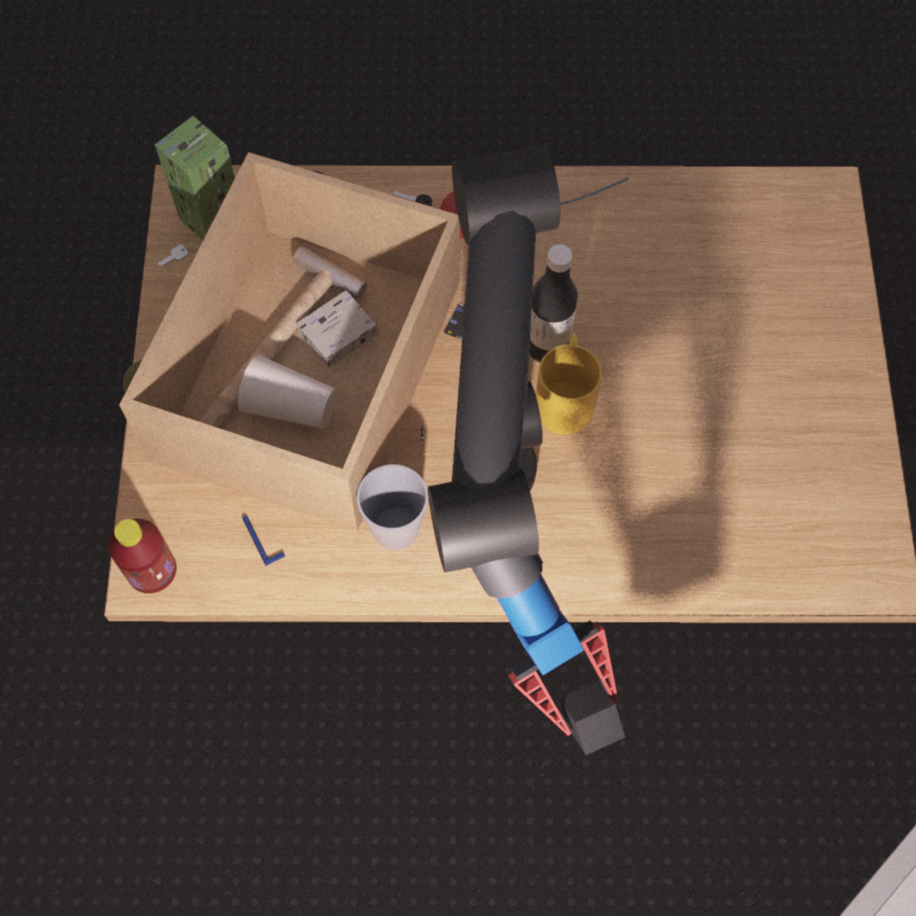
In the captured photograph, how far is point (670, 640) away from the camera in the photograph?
243.7 centimetres

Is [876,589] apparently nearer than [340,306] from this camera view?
Yes

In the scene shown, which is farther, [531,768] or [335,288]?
[531,768]

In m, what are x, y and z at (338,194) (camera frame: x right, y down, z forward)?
(-0.159, -0.351, 1.769)

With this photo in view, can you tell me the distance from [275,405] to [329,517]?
0.540 feet

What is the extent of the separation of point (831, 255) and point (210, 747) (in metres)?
1.343

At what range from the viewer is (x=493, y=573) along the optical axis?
121.5 centimetres

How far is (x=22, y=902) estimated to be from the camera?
2.247 metres

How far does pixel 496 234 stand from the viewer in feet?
4.015

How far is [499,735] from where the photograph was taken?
7.761 ft

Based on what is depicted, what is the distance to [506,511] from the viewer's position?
1.181 m

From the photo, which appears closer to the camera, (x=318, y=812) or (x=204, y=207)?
(x=204, y=207)

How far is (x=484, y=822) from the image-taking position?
7.558 feet

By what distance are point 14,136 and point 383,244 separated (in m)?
1.421

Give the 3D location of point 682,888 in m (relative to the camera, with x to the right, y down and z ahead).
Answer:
(0.383, 0.734, 2.259)

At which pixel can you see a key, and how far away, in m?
(175,255), 1.904 m

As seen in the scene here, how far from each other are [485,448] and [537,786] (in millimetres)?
1279

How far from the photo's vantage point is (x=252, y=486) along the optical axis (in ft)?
5.649
